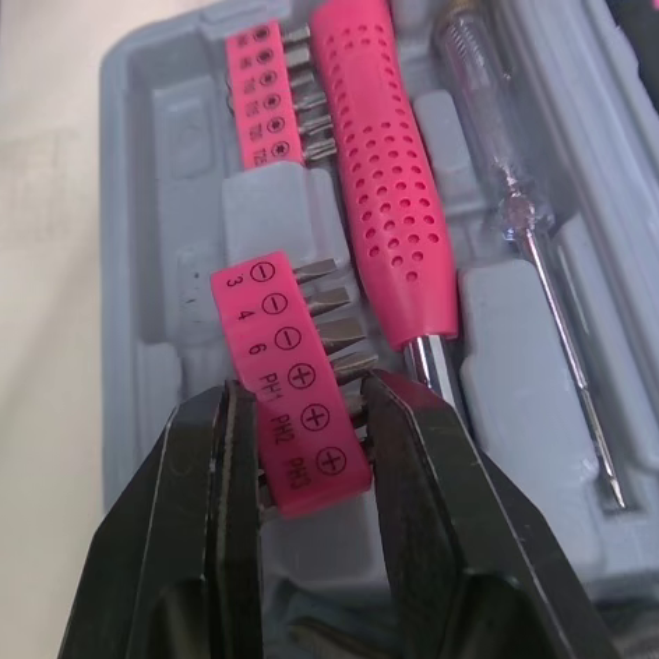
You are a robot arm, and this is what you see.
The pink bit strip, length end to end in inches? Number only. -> 1.9
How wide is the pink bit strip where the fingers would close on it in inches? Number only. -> 0.6
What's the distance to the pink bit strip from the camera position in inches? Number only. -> 3.9
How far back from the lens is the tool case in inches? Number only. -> 6.2
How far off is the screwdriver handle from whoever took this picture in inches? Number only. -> 5.0
